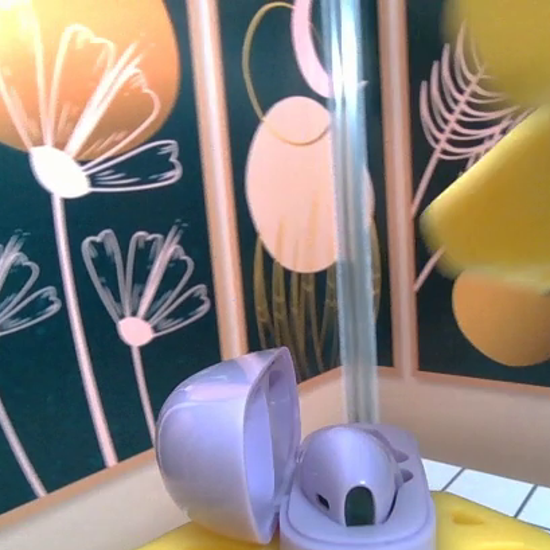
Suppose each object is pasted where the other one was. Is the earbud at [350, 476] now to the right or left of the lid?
Left.
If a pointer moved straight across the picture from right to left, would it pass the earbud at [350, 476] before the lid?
Yes.
